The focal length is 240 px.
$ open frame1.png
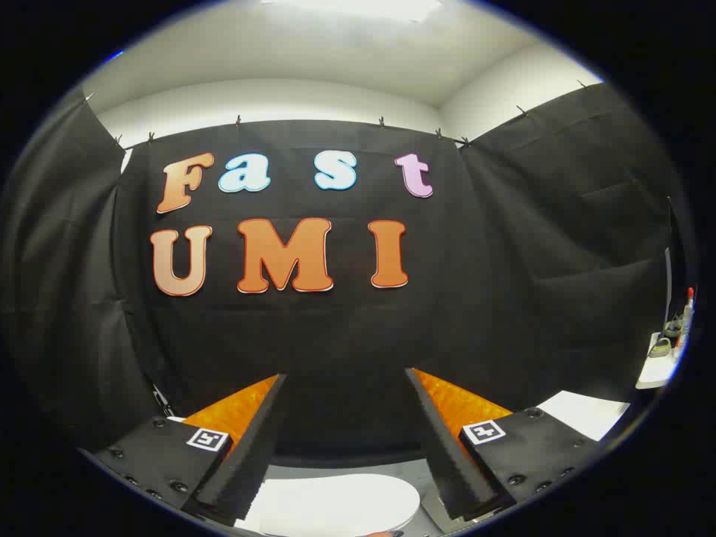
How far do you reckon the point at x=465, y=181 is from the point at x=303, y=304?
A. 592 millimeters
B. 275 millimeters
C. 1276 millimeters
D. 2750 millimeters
C.
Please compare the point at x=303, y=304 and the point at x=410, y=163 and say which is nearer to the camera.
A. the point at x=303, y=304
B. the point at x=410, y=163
A.
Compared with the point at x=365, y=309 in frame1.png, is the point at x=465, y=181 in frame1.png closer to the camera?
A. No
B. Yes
A.
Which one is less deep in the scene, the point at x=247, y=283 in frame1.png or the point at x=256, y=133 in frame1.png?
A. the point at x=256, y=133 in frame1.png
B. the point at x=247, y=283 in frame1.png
B.
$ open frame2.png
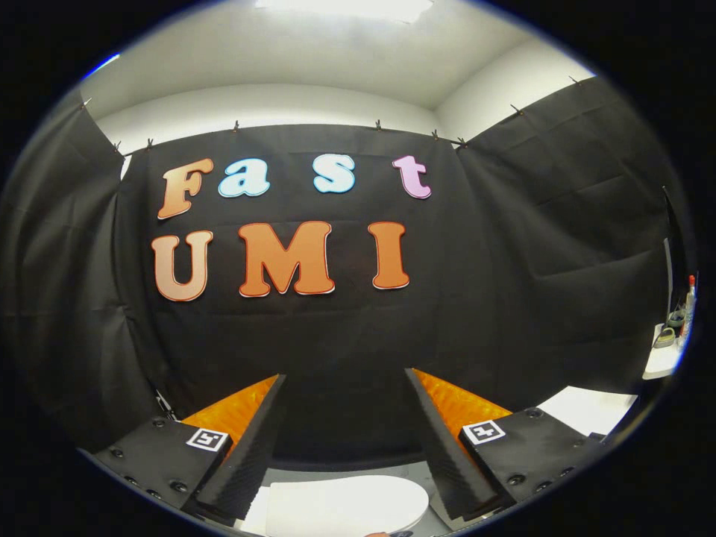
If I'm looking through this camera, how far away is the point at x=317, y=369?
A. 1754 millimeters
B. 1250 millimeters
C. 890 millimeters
C.
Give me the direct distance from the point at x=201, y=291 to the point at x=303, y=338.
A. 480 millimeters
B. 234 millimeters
A.
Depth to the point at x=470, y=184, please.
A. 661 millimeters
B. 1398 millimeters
B.
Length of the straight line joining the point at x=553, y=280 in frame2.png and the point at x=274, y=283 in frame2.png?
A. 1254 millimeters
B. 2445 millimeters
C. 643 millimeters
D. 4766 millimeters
A.
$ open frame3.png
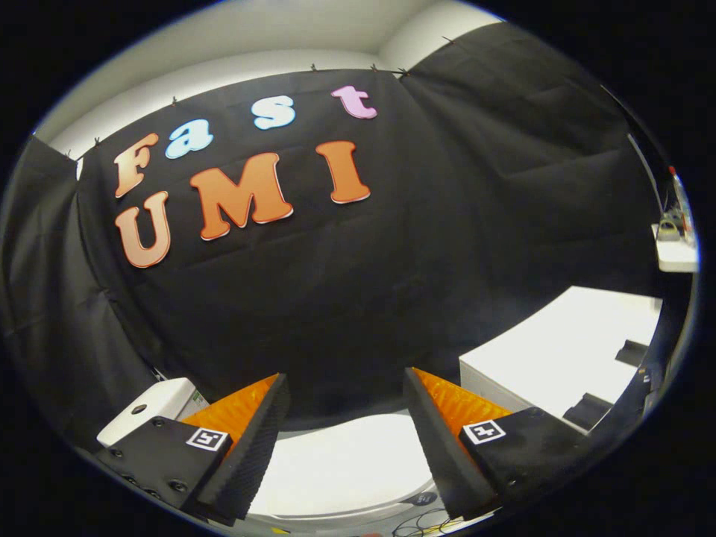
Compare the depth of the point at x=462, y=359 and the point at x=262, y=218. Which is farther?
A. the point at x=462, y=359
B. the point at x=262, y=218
B.
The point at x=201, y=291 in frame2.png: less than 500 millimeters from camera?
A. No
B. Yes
A.
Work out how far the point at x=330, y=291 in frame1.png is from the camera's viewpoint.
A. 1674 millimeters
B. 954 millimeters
B.
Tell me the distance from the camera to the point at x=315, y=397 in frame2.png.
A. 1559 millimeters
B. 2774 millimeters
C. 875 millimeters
C.
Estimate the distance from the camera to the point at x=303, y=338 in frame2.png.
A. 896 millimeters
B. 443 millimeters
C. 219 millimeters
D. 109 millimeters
A.
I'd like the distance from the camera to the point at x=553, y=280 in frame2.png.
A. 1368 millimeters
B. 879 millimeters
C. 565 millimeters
B.
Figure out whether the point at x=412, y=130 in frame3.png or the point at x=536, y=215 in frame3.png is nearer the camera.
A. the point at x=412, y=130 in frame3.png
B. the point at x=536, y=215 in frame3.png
B.
